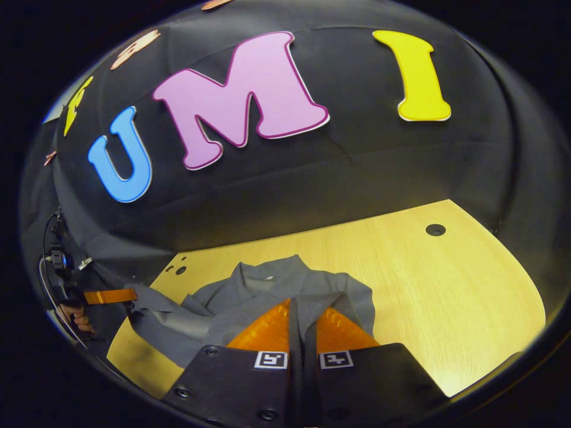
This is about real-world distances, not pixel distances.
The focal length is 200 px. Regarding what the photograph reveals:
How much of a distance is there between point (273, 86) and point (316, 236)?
445 millimetres

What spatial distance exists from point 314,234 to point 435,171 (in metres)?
0.415

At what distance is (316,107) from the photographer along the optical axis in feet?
1.058

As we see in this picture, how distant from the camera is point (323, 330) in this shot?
0.297ft

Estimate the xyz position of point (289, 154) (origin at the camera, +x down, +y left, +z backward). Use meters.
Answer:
(-0.148, -0.008, -0.398)

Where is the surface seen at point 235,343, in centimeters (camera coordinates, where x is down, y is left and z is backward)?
(7.7, 2.8, -7.6)

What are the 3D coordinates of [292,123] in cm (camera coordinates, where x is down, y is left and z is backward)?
(-20.8, -1.2, -34.7)

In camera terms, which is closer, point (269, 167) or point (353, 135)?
point (353, 135)

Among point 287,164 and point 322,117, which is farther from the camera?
point 287,164

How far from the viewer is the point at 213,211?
51.8cm

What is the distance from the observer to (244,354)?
0.061 m

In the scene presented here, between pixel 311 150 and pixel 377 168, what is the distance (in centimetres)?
17.0

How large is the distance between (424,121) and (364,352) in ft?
1.627

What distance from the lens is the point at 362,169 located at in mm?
415

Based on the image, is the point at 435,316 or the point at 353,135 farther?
the point at 353,135

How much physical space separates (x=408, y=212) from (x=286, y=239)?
1.252 ft

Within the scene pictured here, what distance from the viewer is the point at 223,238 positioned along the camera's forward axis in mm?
598

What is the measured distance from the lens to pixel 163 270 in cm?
69.6

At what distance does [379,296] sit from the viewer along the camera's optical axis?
0.295 m

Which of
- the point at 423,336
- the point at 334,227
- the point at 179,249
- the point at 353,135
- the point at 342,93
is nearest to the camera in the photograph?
the point at 423,336

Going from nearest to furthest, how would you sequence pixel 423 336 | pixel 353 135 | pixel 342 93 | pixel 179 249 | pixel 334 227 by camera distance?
pixel 423 336
pixel 342 93
pixel 353 135
pixel 334 227
pixel 179 249

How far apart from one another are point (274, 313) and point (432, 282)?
334mm

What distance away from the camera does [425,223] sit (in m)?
0.413
